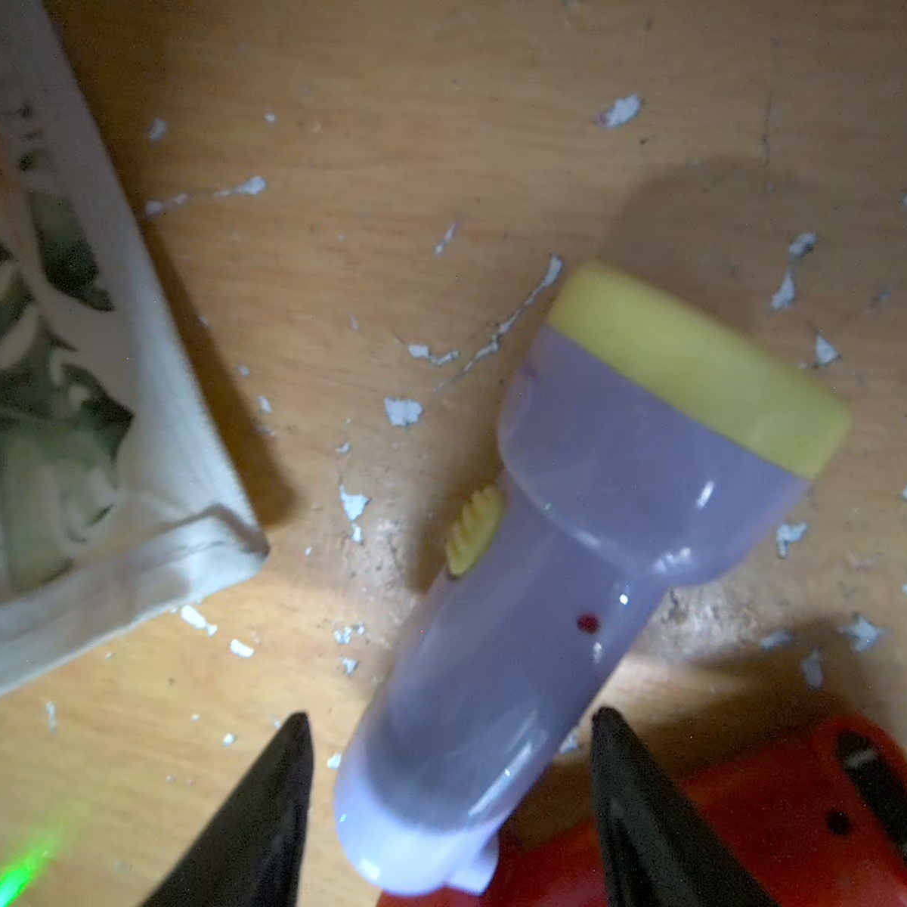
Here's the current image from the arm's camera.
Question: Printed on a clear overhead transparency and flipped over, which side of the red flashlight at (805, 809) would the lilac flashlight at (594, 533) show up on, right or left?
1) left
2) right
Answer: 2

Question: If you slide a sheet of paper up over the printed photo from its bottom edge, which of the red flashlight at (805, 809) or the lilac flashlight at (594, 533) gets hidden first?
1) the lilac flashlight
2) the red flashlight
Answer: 2

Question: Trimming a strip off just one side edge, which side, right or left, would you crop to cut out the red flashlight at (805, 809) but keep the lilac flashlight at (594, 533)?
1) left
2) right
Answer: 2

